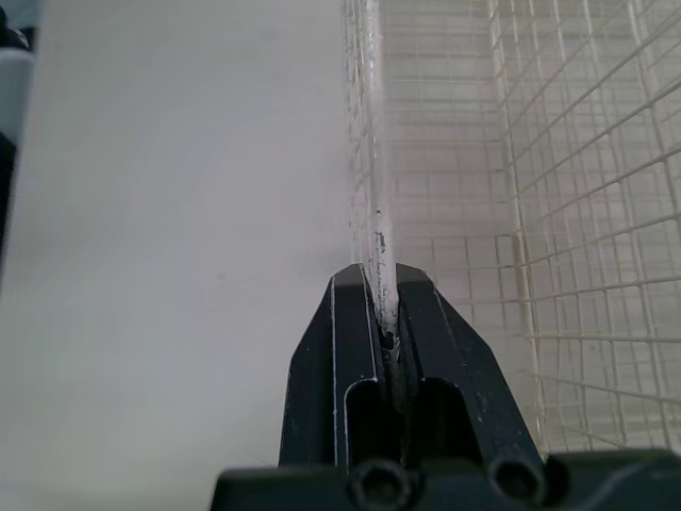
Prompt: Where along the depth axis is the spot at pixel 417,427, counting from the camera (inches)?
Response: 2.5 inches.

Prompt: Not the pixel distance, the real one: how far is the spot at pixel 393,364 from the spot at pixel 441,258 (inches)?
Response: 5.1 inches.

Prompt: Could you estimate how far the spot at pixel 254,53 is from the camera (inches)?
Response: 8.2 inches.

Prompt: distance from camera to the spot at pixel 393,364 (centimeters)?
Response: 7.1 centimeters.

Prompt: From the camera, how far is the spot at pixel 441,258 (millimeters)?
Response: 193 millimeters.

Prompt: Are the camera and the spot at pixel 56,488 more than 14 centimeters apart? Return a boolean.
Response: True

